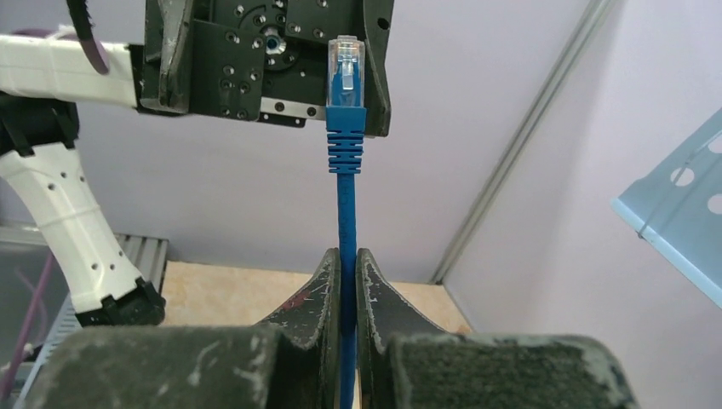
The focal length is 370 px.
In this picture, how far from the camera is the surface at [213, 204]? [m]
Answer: Looks like 0.770 meters.
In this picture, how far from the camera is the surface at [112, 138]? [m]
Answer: Looks like 0.644 meters.
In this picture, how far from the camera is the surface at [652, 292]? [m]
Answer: Looks like 0.623 meters.
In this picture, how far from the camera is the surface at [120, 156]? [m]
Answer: Looks like 0.664 meters.
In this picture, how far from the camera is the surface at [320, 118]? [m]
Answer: Looks like 0.235 meters.
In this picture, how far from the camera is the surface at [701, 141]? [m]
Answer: Looks like 0.373 meters.
